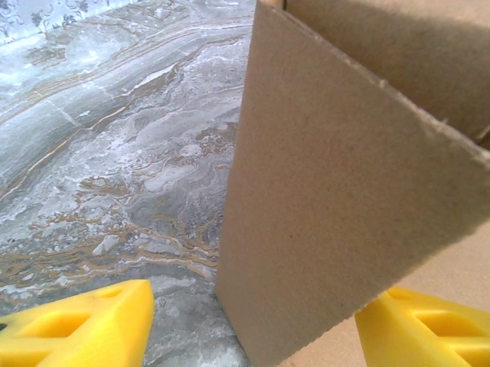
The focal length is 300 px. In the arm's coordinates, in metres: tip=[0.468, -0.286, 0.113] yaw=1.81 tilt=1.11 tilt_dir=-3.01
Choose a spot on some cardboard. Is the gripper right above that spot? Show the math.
Cardboard: at (353, 186)
Going straight down, the gripper lands at: (220, 347)
Gap right in the picture ≈ 0.010 m
Gap up in the picture ≈ 0.006 m
Picture right, in the arm's axes = (cos(yaw), sin(yaw)) = (cos(1.81), sin(1.81)) = (-0.237, 0.972)
Picture up, in the arm's axes = (-sin(yaw), cos(yaw)) = (-0.972, -0.237)
Move = gap right * picture right + gap up * picture up = 0.010 * (-0.237, 0.972) + 0.006 * (-0.972, -0.237) = (-0.008, 0.008) m
Goal = tip + move = (0.468, -0.286) + (-0.008, 0.008) = (0.460, -0.278) m
Distance to move = sqrt((-0.008)^2 + 0.008^2) = 0.011 m
Lined up (within 0.02 m)? 0.011 < 0.02, so yes
